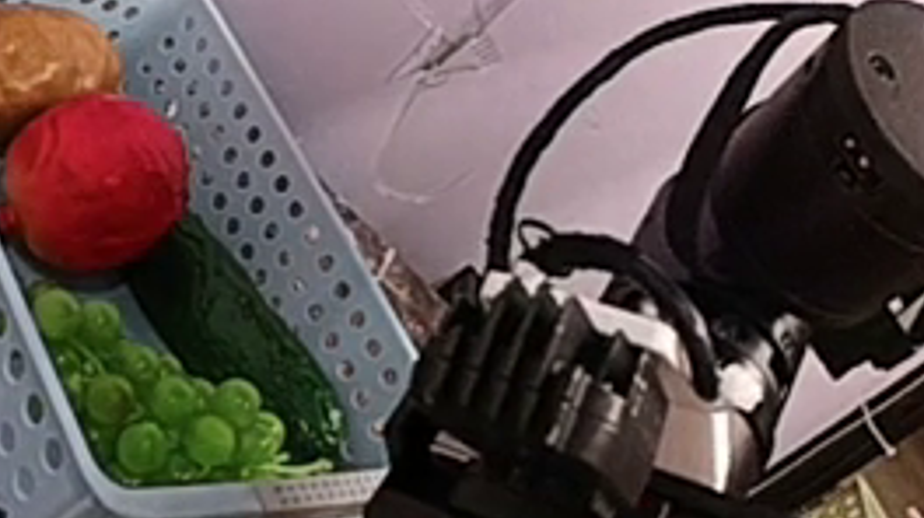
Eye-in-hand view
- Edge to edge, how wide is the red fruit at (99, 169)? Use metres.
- 0.071 metres
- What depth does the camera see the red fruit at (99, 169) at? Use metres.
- 0.442 metres
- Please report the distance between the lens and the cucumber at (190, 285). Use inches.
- 19.8 inches
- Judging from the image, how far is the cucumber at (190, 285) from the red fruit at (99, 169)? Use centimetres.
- 7.7 centimetres
